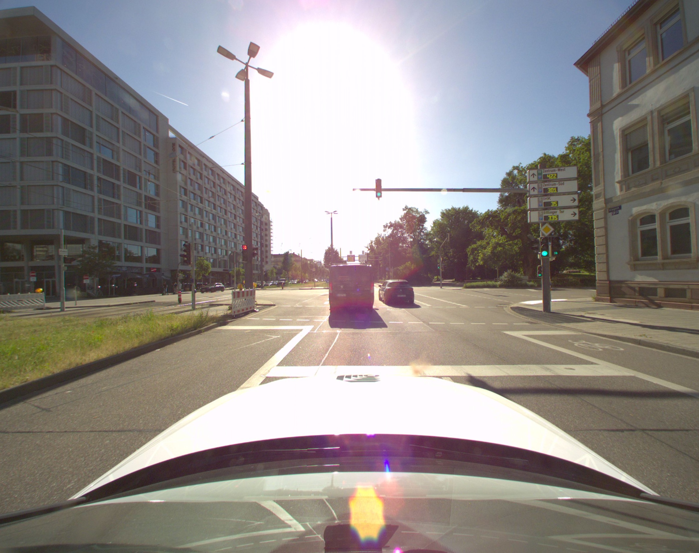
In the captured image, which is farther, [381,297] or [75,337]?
[381,297]

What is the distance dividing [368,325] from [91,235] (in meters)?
48.8

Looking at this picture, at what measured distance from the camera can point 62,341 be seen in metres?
5.82

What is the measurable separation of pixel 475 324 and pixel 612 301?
28.6 feet

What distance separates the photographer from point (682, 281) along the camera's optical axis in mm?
9622

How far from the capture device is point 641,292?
11.1 m

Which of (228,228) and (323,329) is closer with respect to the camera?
(323,329)

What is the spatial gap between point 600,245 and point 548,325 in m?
7.93

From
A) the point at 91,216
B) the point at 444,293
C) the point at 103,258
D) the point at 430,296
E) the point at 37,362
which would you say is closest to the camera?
the point at 37,362

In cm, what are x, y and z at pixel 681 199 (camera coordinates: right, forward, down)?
(1202, 961, -272)

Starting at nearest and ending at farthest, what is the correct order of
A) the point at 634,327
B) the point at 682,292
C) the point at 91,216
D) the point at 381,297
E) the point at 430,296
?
the point at 634,327 < the point at 682,292 < the point at 381,297 < the point at 430,296 < the point at 91,216

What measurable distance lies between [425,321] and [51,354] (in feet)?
30.6

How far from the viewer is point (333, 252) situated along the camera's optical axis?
4809cm

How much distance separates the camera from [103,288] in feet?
125

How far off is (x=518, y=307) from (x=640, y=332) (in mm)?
6100

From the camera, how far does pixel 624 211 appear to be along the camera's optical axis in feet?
38.1

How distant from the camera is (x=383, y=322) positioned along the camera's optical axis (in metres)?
9.28

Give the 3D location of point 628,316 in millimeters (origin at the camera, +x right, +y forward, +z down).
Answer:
(9133, 8720, 1377)

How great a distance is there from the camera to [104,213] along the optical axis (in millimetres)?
40291

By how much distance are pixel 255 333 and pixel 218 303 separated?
9.88 meters

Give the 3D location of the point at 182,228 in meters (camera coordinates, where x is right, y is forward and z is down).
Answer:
(-36.28, 55.34, -9.67)

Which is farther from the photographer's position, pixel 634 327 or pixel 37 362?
pixel 634 327

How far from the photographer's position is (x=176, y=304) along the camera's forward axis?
17.3 m
